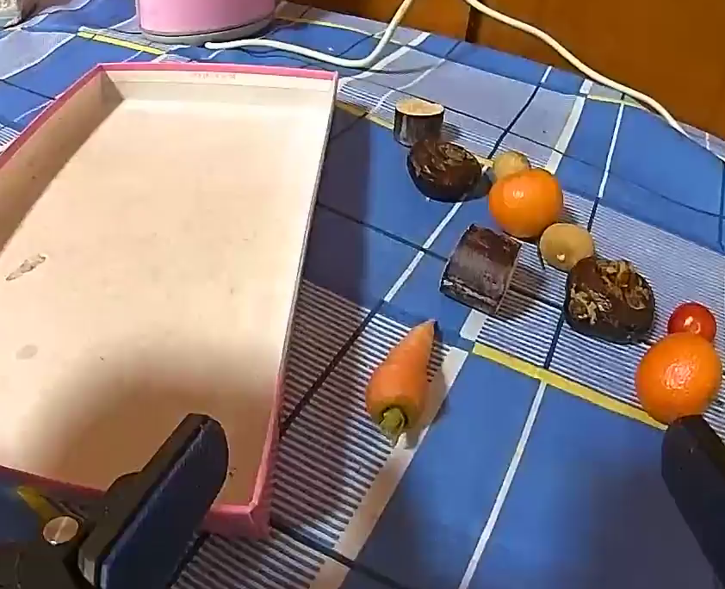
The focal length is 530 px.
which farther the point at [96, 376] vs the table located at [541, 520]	the point at [96, 376]
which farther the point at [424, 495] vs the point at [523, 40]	the point at [523, 40]
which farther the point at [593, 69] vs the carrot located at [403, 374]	the point at [593, 69]
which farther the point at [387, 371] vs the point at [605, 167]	the point at [605, 167]
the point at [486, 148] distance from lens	35 centimeters
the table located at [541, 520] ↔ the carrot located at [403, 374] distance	7 centimeters
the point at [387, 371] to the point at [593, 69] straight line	44 centimeters
